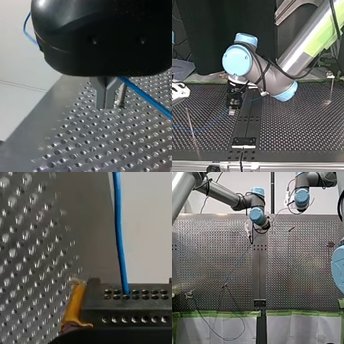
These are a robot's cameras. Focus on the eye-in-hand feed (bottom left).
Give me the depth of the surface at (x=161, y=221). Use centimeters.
106.0 cm, roughly.
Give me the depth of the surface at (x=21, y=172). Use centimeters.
27.5 cm, roughly.
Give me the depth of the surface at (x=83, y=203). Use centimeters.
29.5 cm, roughly.
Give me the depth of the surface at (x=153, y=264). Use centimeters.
118.7 cm, roughly.
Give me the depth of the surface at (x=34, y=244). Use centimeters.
32.6 cm, roughly.
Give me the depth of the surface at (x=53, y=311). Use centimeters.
39.5 cm, roughly.
